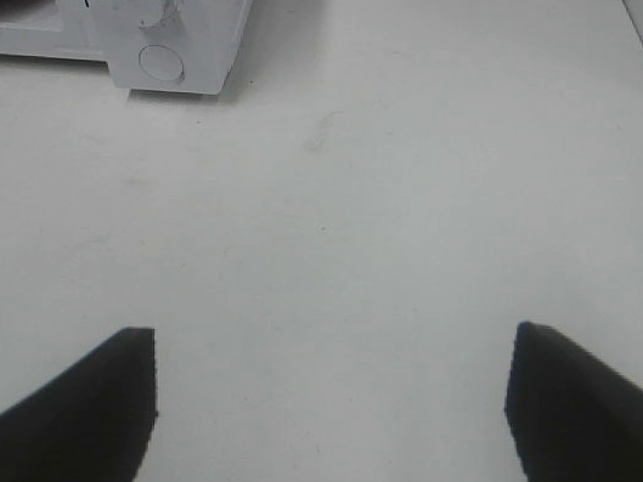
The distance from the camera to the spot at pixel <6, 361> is 38.6 cm.
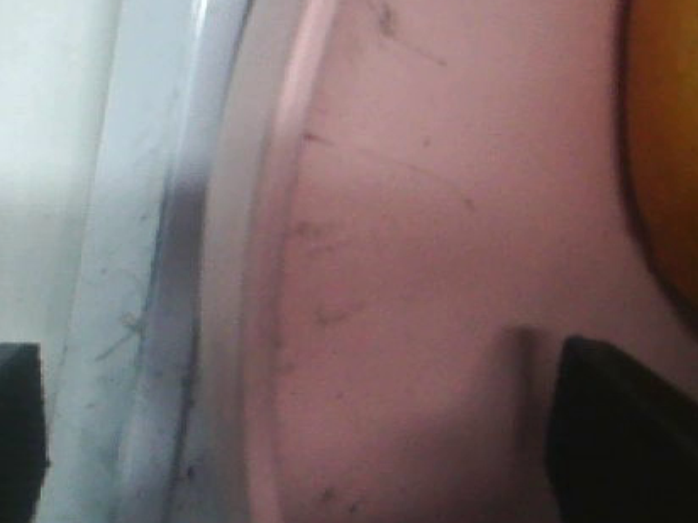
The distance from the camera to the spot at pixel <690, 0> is 13.3 cm.
